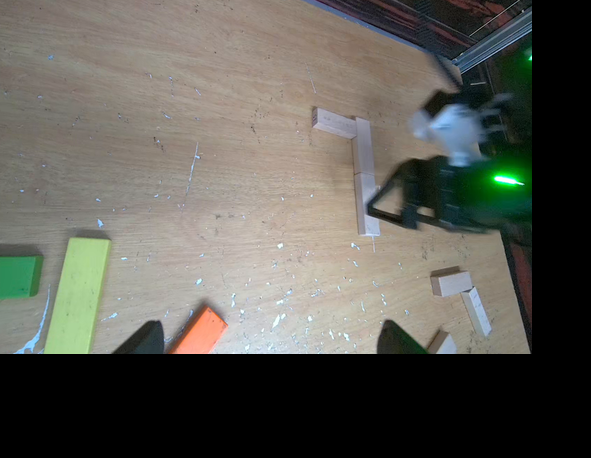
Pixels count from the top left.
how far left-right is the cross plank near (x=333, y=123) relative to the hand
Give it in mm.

104 mm right, more or less.

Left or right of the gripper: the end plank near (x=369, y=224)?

The answer is right.

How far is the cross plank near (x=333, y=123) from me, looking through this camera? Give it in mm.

I'd say 359 mm.

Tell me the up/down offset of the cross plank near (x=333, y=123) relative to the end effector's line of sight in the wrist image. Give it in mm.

You need 23 mm up.

